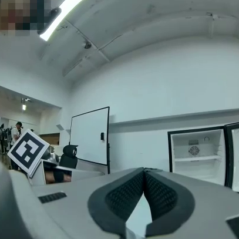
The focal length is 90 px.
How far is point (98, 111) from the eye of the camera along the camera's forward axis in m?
1.61

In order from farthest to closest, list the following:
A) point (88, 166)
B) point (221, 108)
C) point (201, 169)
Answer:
1. point (88, 166)
2. point (221, 108)
3. point (201, 169)

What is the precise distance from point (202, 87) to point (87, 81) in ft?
8.92

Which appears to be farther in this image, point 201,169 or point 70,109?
point 70,109

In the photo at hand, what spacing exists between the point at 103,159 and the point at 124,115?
2.498 feet

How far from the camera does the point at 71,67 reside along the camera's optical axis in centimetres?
256.1

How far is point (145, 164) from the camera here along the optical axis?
1196 mm

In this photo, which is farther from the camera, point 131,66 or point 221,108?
point 131,66

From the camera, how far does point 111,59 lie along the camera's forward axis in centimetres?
214.5

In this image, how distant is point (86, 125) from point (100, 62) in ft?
5.84

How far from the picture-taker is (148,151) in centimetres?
122.1

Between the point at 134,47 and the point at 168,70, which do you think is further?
the point at 134,47

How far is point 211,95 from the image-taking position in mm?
728

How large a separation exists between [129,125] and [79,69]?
243.9 cm

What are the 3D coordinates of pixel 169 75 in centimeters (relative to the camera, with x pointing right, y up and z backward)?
(72.8, 70.0, -114.1)

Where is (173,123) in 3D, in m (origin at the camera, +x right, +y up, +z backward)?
(0.748, -0.044, -1.097)

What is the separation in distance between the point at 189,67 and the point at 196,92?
1.548 feet

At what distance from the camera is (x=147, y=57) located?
149.9 cm

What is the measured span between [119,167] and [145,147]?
24.03 inches

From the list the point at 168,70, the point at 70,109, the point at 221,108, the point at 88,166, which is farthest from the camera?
the point at 70,109

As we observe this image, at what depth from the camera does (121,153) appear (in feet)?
4.92

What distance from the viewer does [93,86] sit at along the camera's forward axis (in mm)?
2245

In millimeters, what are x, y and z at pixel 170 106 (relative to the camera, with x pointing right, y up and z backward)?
(667, 191, -1038)
